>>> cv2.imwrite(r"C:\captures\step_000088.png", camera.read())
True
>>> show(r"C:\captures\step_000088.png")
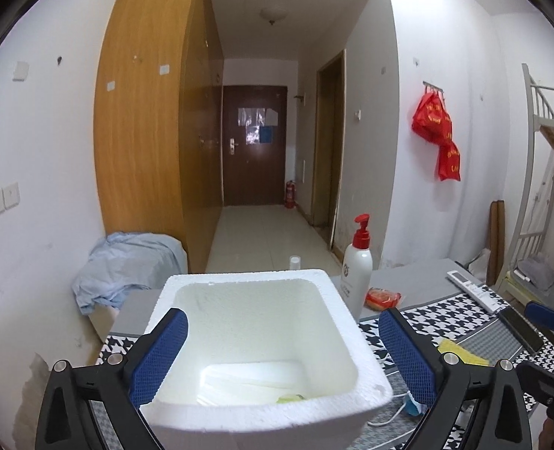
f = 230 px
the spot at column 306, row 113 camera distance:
116.8 in
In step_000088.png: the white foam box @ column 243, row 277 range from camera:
9.5 in
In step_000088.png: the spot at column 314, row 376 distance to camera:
8.8 in
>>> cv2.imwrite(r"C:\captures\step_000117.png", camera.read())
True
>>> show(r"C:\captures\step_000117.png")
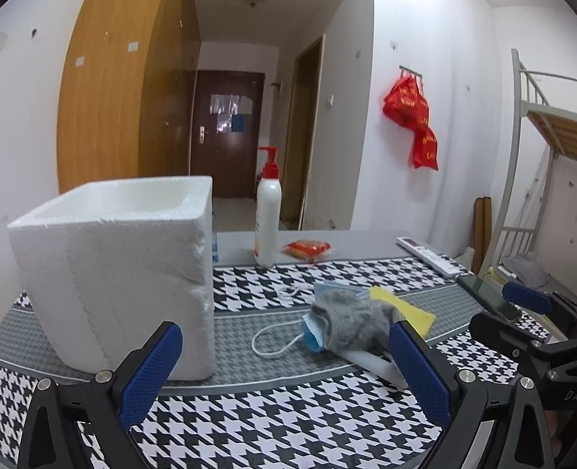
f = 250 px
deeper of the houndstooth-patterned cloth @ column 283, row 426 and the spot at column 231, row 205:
the spot at column 231, row 205
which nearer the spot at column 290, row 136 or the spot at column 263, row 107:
the spot at column 290, row 136
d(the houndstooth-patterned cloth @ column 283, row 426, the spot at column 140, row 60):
61.9 in
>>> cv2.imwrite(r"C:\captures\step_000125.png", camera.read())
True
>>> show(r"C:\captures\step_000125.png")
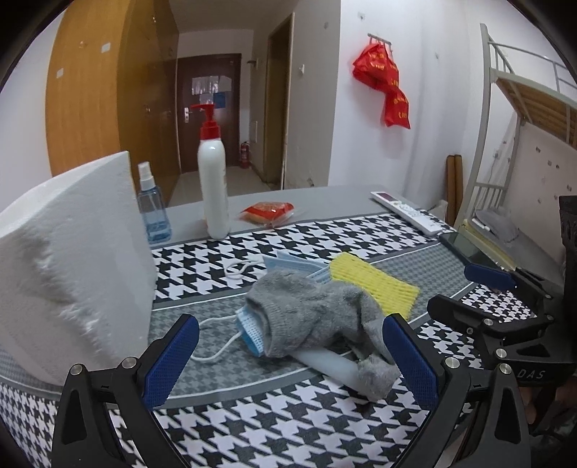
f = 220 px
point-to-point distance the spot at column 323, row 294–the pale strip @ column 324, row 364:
2.3 in
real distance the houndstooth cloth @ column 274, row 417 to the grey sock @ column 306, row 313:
3.4 in
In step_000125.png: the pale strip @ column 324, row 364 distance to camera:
6.5 in
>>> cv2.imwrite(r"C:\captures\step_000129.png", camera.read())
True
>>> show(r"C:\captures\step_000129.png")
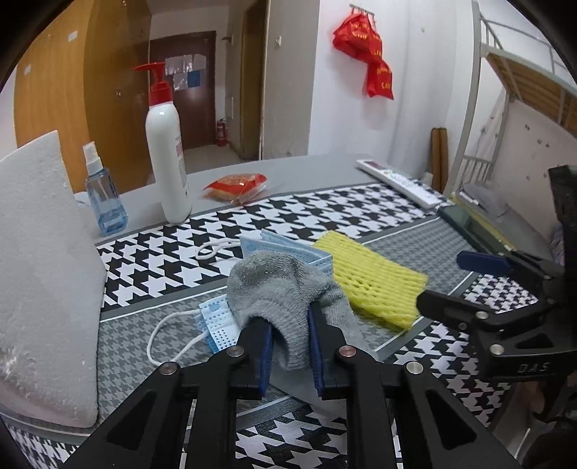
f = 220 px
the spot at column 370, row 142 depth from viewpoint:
54.9 in
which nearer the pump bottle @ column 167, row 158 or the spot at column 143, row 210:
the pump bottle @ column 167, row 158
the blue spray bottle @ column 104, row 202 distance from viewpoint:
8.2 in
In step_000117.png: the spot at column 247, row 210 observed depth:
132.2 in
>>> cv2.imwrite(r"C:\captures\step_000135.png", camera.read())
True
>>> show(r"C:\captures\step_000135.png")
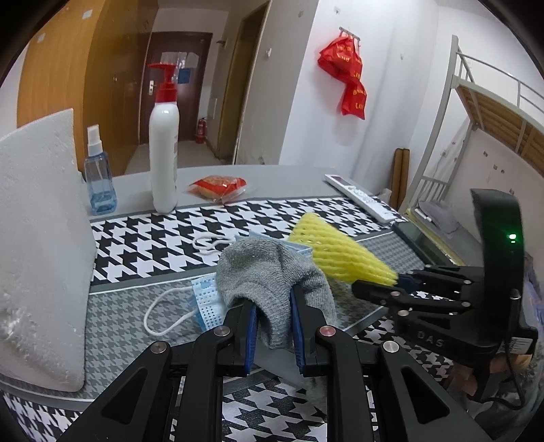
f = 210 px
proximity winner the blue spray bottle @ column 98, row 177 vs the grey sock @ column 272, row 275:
the grey sock
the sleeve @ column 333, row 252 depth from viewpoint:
7.4 in
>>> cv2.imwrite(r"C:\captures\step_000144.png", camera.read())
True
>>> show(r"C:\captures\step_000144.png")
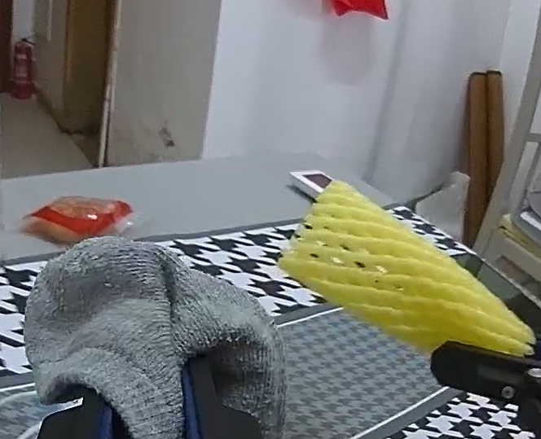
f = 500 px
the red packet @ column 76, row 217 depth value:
15.1 in
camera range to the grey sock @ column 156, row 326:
4.2 in
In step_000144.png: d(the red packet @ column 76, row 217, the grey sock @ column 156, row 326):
12.1 in
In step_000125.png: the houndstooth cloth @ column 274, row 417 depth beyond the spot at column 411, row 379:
2.4 in
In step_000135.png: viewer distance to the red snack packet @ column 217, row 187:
11.8 in
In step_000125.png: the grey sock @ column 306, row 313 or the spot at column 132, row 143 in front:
the grey sock @ column 306, row 313
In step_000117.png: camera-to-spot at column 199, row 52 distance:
113.3 in
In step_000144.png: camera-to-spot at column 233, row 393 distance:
4.4 in
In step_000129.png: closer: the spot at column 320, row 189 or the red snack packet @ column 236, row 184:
the red snack packet @ column 236, row 184
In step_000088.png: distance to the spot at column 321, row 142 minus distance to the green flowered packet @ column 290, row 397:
94.6 in
